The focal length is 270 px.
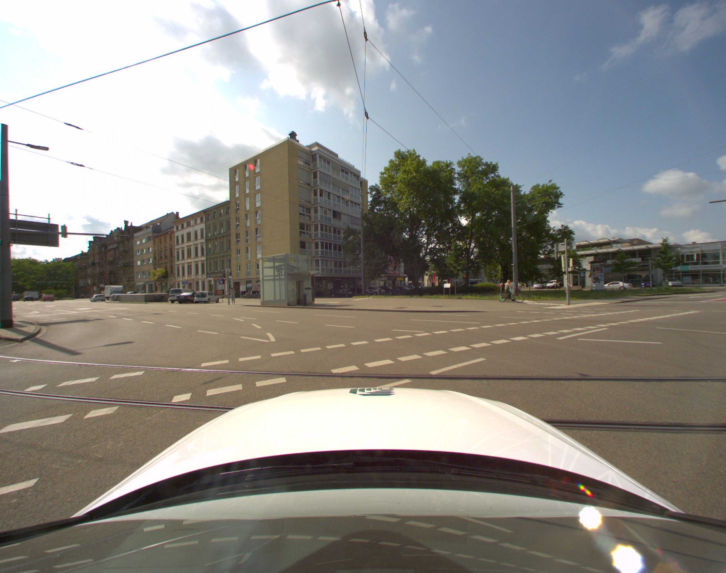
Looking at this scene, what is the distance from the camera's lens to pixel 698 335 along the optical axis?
6.90m

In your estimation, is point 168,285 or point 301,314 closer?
point 301,314

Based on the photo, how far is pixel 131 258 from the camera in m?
78.4

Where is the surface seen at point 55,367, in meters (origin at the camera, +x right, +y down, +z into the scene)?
(-6.84, 1.78, 5.95)

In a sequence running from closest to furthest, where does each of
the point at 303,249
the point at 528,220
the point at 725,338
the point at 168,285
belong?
the point at 725,338
the point at 528,220
the point at 303,249
the point at 168,285

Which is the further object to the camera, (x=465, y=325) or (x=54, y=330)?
(x=54, y=330)

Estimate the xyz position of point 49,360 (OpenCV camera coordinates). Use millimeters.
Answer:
(-7825, 1824, 6664)

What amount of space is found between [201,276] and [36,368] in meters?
55.4

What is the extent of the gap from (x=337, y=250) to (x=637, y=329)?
40.6m

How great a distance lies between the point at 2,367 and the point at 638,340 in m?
14.7

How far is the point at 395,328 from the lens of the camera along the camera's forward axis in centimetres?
923

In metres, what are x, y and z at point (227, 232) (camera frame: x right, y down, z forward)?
(-25.47, -9.36, 49.07)

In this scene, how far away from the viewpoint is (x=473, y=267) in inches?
1636

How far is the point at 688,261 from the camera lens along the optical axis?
4868cm

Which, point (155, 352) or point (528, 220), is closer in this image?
point (155, 352)

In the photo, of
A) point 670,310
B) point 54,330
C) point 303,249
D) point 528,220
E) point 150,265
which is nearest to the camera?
point 54,330

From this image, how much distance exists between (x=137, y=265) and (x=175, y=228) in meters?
26.7

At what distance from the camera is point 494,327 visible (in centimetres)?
879

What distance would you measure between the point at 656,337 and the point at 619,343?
1564mm

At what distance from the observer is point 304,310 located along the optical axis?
60.6 feet

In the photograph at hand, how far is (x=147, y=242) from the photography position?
7064 cm

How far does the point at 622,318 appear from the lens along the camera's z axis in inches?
407

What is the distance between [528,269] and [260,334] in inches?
1826
